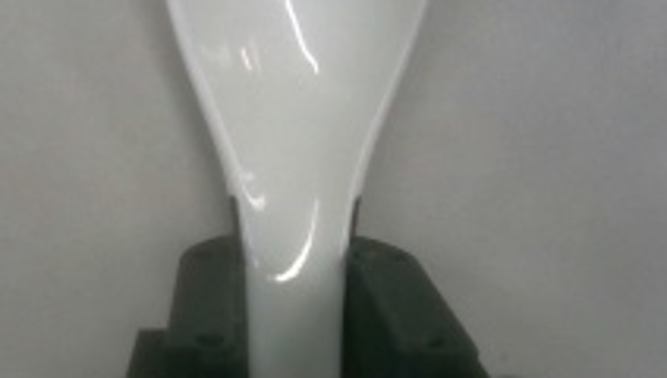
Input: Depth estimate for the spot at [341, 190], please. Give it in inches.
Output: 3.5in
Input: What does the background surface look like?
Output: It is a plain, smooth-looking grey surface.
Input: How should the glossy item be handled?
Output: Hold it firmly but gently, since its shiny surface could be slippery.
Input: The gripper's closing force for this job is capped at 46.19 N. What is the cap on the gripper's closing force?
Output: The closing force is capped at 46.19 N.
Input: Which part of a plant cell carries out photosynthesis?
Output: The chloroplast
Input: Depth of the white spoon near [297, 42] from the viewer in inches?
Output: 3.5in
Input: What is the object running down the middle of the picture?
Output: It looks like a glossy white spoon, with its narrow end pointing down.
